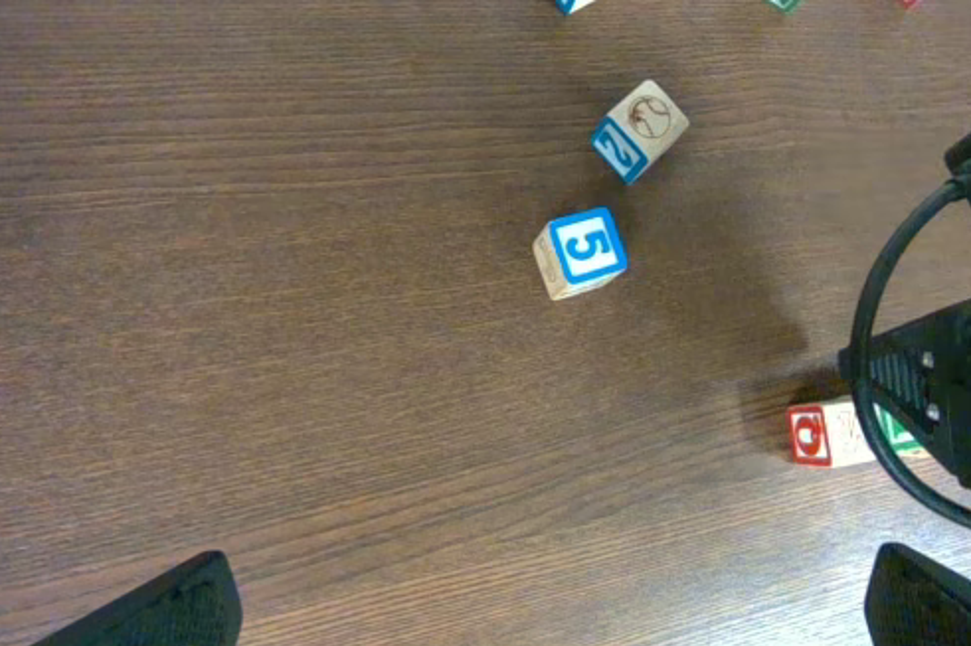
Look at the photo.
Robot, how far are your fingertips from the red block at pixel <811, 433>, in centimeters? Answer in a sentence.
The straight-line distance between the gripper tips and the red block at pixel <811, 433> is 25 centimeters.
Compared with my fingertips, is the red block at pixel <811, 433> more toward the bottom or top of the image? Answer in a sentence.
The red block at pixel <811, 433> is closer to the top edge than the fingertips.
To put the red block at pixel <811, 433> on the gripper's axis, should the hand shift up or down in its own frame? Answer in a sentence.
In the gripper's own frame, pointing straight at the red block at pixel <811, 433> requires the gripper to move down.
